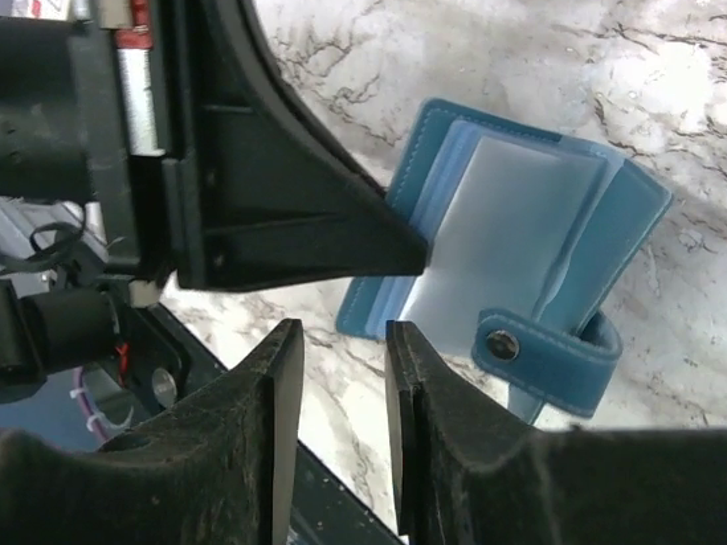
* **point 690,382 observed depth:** 21.4 centimetres.
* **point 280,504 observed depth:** 10.0 centimetres.
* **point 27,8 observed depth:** 46.7 centimetres.
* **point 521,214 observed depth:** 20.0 centimetres.
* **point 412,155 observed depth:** 19.5 centimetres.
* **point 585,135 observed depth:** 22.4 centimetres.
